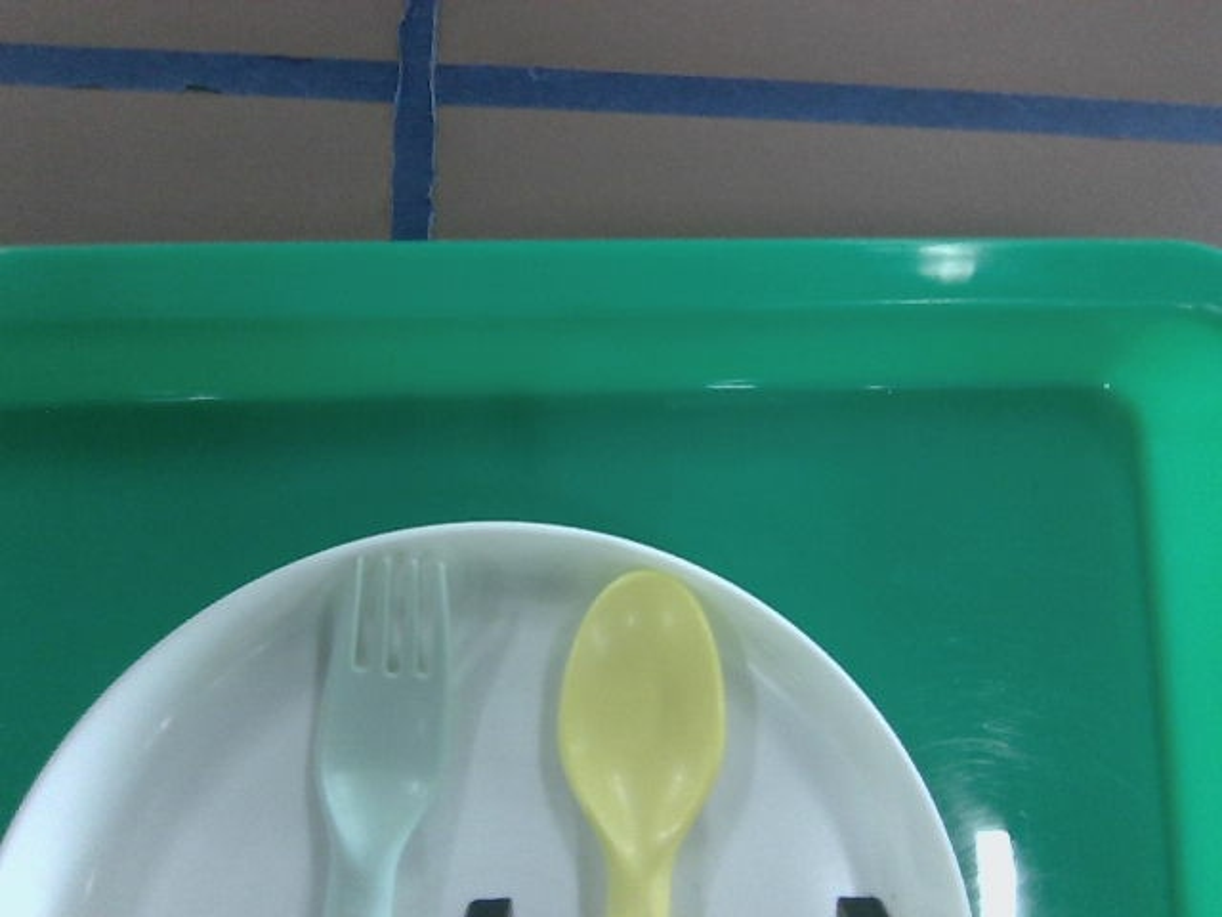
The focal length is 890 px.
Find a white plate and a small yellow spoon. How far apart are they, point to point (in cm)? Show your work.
White plate: at (212, 767), depth ≈ 17.2 cm
Small yellow spoon: at (644, 726), depth ≈ 17.6 cm
Difference in the image plane ≈ 8.4 cm
Depth difference = 17.6 − 17.2 = 0.4 cm
Distance = √(difference in the image plane² + depth difference²) = √(8.4² + 0.4²) = 8.4 cm
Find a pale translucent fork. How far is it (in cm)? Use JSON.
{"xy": [386, 717], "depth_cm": 17.4}
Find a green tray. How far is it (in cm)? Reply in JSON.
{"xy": [575, 440], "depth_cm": 19.3}
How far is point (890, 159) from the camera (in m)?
0.210
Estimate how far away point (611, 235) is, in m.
0.203
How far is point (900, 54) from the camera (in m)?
0.212
